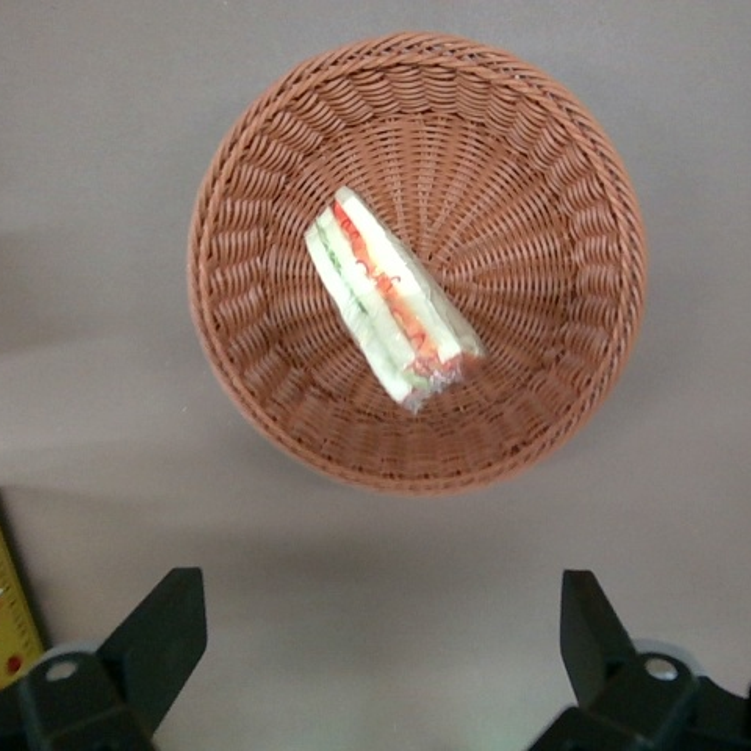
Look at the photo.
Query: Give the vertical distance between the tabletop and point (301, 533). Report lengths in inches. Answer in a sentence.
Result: Relative to the tabletop, the height of point (301, 533) is 0.0 inches.
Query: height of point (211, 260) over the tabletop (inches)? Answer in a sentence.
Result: Relative to the tabletop, the height of point (211, 260) is 2.0 inches.
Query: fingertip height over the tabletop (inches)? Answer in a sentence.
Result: To bring its tips level with the tabletop, the hand must descend 12.0 inches.
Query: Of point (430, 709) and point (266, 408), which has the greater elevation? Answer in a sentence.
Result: The one that's higher is point (266, 408).
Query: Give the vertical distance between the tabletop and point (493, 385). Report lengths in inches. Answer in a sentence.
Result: Measured up from the tabletop, point (493, 385) is at 0.7 inches.
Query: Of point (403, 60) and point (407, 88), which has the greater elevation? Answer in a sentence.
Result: The one that's higher is point (403, 60).
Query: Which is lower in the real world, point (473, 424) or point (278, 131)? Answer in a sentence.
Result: The one that's lower is point (473, 424).
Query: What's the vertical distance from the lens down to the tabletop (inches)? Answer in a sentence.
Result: The camera is 17.5 inches above the tabletop.
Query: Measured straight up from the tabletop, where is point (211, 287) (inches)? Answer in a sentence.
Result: Relative to the tabletop, the height of point (211, 287) is 2.0 inches.
